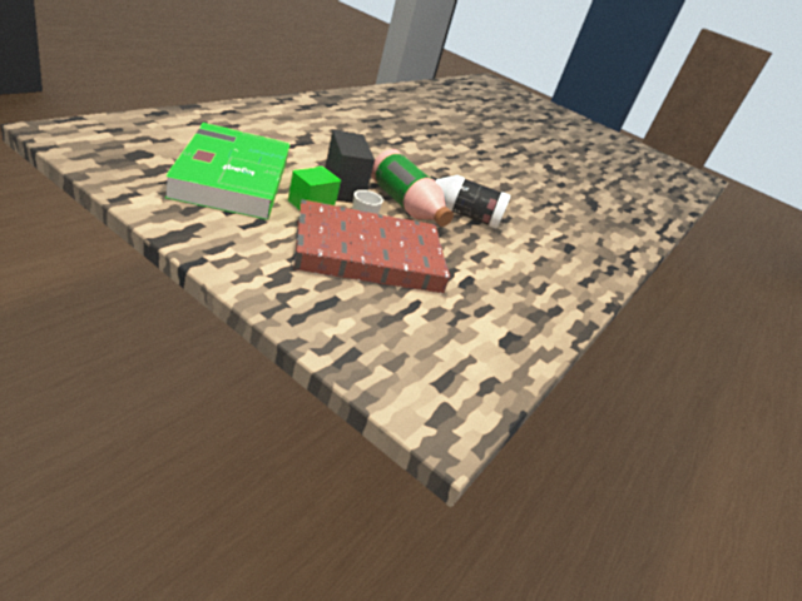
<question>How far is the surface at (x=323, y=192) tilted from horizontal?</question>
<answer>90 deg</answer>
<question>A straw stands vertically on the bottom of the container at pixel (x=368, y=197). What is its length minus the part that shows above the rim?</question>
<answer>1.1 inches</answer>
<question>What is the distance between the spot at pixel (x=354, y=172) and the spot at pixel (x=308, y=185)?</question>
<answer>3.7 inches</answer>
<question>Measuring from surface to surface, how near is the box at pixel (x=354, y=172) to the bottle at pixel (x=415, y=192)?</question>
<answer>0.8 inches</answer>
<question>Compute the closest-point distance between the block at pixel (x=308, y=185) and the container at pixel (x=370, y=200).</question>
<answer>1.1 inches</answer>
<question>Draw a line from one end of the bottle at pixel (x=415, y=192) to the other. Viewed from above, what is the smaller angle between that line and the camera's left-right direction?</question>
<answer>56 deg</answer>
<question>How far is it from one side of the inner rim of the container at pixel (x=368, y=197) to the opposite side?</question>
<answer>1.7 inches</answer>
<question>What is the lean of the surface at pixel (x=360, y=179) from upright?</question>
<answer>0 deg</answer>
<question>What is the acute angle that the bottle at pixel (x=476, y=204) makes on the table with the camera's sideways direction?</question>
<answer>17 deg</answer>
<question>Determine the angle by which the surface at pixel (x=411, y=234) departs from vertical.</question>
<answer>90 deg</answer>
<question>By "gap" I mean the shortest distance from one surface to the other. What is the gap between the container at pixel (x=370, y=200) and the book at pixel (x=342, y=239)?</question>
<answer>1.1 inches</answer>
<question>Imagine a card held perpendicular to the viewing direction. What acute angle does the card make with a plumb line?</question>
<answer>35 deg</answer>
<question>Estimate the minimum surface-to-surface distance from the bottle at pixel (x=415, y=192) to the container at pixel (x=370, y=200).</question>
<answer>1.4 inches</answer>
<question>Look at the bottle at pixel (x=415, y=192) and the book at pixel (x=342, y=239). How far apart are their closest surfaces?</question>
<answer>0.5 inches</answer>
